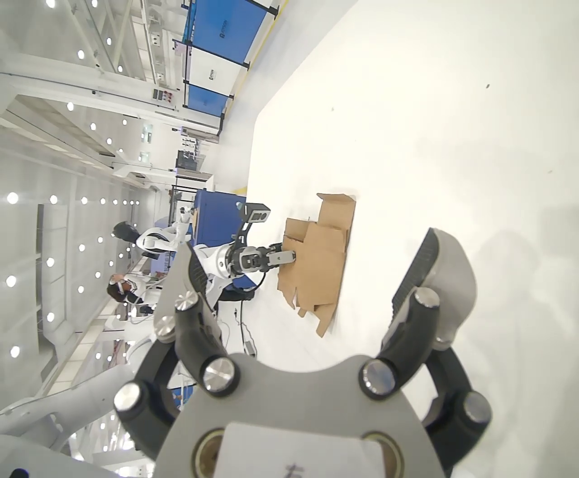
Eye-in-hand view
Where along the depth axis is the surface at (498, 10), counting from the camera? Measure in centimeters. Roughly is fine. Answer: roughly 18cm
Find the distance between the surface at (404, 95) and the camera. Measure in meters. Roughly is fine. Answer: roughly 0.27m
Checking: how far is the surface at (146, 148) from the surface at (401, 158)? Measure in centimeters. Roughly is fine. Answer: roughly 716cm
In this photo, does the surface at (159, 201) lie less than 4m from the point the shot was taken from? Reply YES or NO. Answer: NO
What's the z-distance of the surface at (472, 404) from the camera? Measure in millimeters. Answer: roughly 62mm
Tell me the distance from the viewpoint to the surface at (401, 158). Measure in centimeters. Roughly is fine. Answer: roughly 26cm
